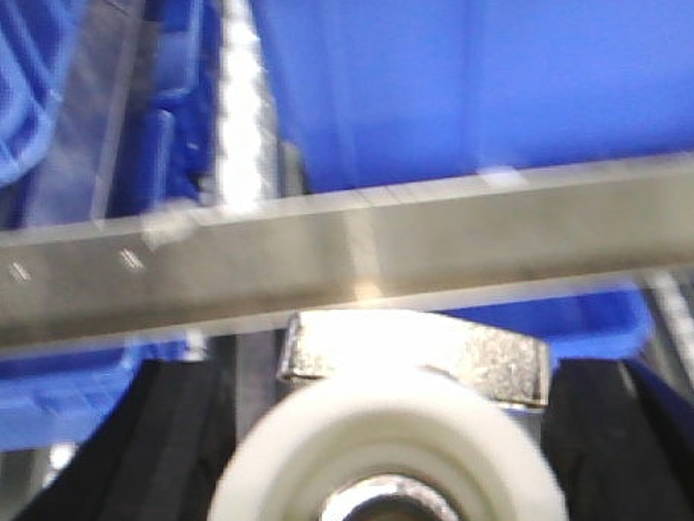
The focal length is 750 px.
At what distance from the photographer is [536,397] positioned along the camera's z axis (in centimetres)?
12.2

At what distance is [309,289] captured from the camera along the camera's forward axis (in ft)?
1.382

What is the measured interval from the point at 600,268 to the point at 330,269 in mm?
157

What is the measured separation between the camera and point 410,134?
1.284ft

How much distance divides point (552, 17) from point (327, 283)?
184 millimetres

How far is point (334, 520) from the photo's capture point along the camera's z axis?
0.319 ft

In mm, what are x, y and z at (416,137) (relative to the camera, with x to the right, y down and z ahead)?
(37, -65, 394)

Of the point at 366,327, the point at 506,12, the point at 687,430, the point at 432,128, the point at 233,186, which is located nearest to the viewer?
the point at 687,430

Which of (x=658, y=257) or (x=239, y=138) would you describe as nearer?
(x=658, y=257)

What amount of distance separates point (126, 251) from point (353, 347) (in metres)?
0.290

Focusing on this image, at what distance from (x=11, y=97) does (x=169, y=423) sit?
0.350 m

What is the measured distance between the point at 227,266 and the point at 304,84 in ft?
0.362

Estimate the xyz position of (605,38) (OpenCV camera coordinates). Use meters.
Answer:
(0.117, -0.101, 0.331)

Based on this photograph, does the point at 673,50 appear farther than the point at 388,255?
No

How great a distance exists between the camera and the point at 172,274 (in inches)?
16.00

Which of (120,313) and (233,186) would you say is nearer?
(120,313)

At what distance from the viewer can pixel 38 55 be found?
1.393 feet

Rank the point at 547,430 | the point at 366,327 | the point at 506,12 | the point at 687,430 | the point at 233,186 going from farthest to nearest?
the point at 233,186 → the point at 506,12 → the point at 366,327 → the point at 547,430 → the point at 687,430

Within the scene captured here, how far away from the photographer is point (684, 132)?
14.77 inches

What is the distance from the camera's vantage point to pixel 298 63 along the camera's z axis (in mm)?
343

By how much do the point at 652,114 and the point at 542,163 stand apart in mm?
62

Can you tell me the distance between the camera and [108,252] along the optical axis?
39.4cm

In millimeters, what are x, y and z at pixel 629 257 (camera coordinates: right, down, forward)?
(162, -2, 425)
